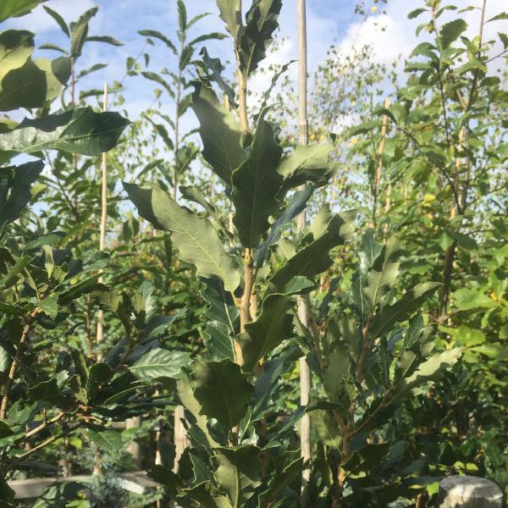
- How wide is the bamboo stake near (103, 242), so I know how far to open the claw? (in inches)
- Roughly 0.5 inches.
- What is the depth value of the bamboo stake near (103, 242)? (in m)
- About 2.972 meters.
